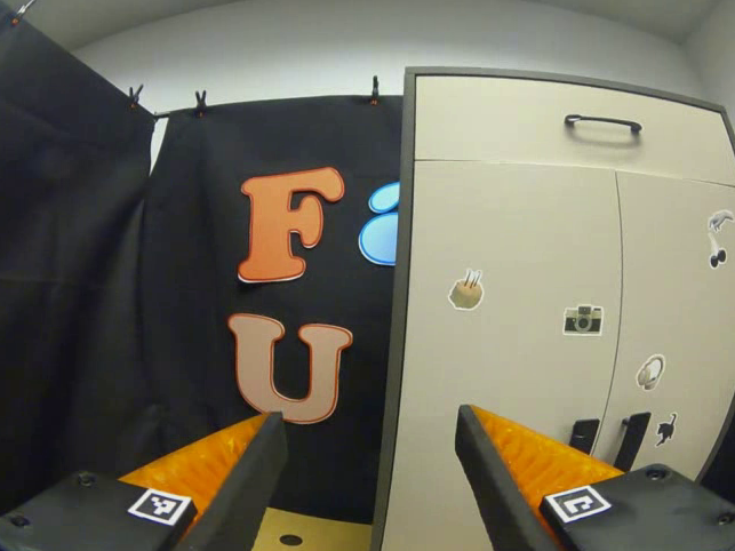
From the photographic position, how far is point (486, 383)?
1.290 feet

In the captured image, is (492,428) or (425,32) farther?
(425,32)

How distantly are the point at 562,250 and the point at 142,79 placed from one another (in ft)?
6.180

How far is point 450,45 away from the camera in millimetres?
1161

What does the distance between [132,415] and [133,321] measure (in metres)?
0.304

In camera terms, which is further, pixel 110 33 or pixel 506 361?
pixel 110 33

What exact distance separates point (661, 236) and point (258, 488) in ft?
1.657

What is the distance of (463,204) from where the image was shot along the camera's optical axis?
41.4cm

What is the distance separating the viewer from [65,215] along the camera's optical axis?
0.652 meters

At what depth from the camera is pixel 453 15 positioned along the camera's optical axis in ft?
3.819

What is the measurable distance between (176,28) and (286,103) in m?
1.199

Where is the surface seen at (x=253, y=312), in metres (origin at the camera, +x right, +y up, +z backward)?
(-0.288, -0.110, -0.888)

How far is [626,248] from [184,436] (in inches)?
44.46

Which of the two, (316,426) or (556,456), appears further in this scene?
(316,426)

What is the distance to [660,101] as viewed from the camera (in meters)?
0.368

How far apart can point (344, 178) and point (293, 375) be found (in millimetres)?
573

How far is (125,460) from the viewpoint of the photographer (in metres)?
0.716

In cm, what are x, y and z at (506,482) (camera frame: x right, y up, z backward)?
(4.1, -7.2, -8.8)

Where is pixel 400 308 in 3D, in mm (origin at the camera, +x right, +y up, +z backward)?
(38, -43, -419)

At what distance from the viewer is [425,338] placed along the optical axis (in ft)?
1.350

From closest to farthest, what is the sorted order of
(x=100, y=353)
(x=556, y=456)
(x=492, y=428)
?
(x=556, y=456) → (x=492, y=428) → (x=100, y=353)

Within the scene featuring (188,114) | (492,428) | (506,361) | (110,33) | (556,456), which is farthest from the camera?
(110,33)

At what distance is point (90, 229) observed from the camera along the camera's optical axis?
73.0cm
